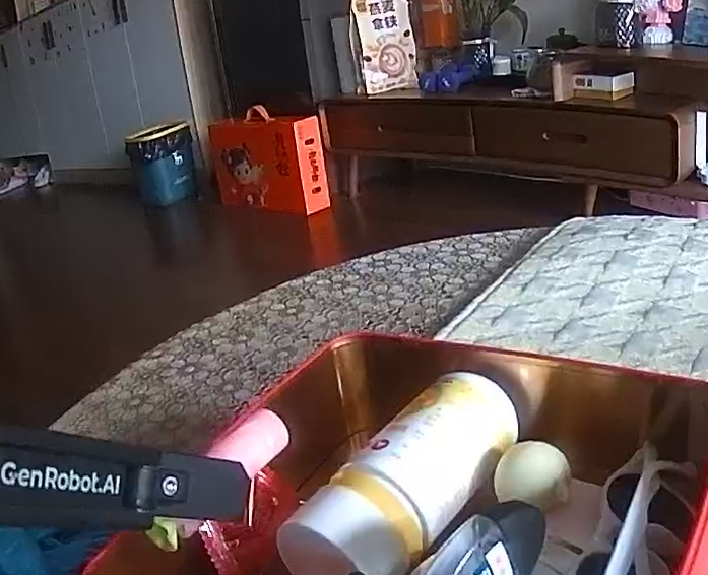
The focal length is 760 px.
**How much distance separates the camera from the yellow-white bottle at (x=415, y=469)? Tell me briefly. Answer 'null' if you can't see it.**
Roughly 0.27 m.

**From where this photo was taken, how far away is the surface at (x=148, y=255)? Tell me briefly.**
2.43 m or so.

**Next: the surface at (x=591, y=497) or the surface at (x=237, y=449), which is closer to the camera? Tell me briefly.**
The closer one is the surface at (x=237, y=449).

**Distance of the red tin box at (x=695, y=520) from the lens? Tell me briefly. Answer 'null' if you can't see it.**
Somewhere near 0.20 m.

